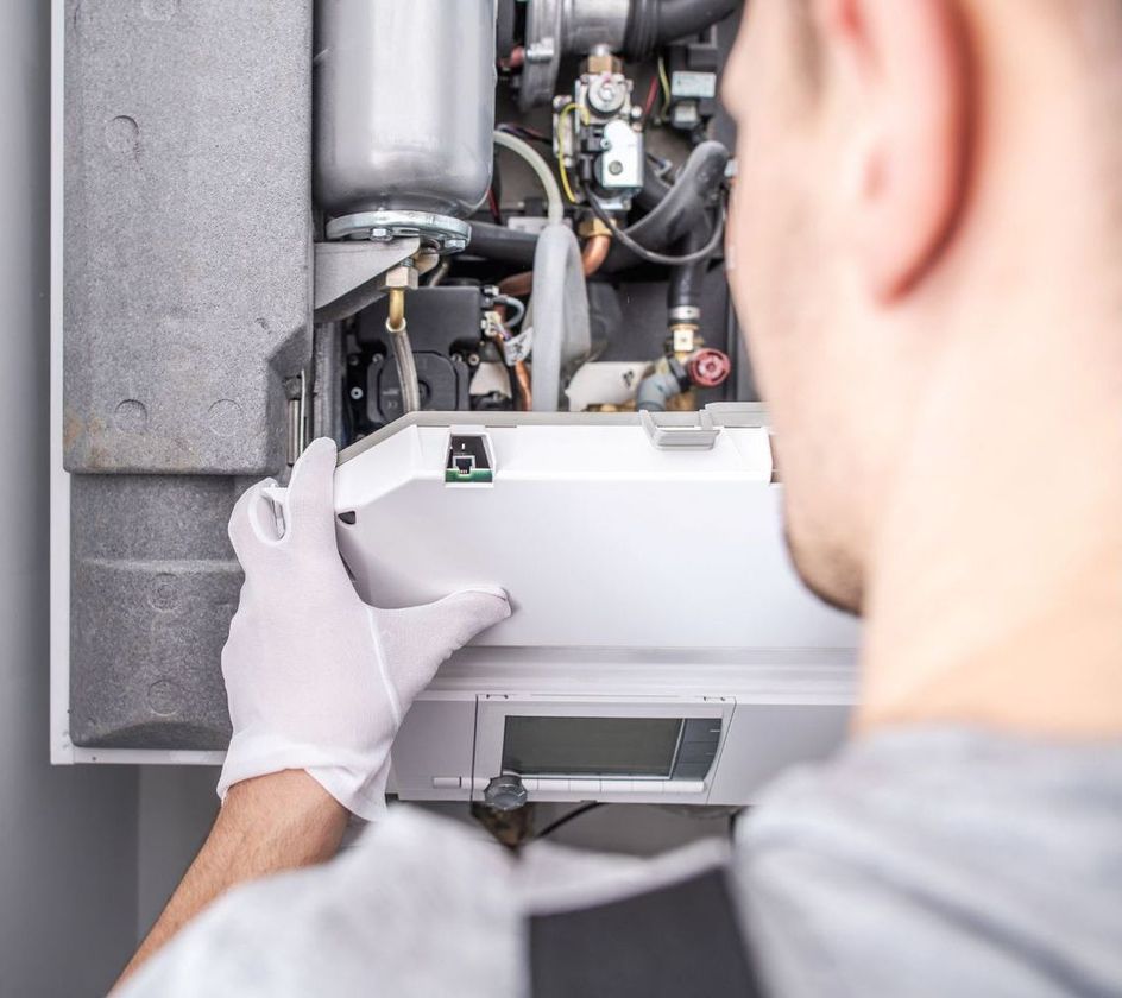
Query: For this image, determine the depth of pixel 256,70. (in centimeters) Format: JSON
Result: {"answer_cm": 60.6}
Query: For this image, determine the depth of the electrical wire near 650,252. (in centimeters) Format: JSON
Result: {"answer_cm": 78.7}
Query: For this image, determine the depth of the white glove. (in centimeters) Format: JSON
Result: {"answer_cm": 59.3}
